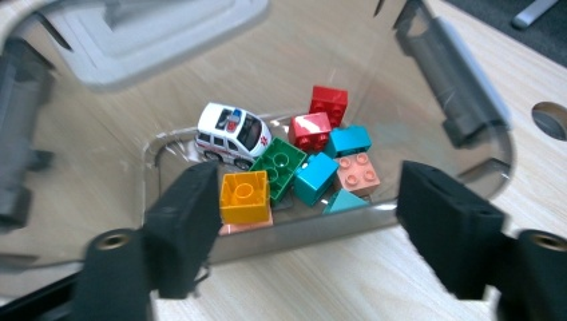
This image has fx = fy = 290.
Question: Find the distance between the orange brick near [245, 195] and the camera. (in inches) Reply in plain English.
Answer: Approximately 8 inches.

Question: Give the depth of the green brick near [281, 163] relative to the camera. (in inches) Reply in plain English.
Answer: That's 10 inches.

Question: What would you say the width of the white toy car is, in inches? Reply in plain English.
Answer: My estimate is 2 inches.

